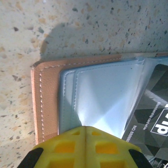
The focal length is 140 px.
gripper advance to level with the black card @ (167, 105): 2.2 centimetres
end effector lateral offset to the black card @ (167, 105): 6.5 centimetres right
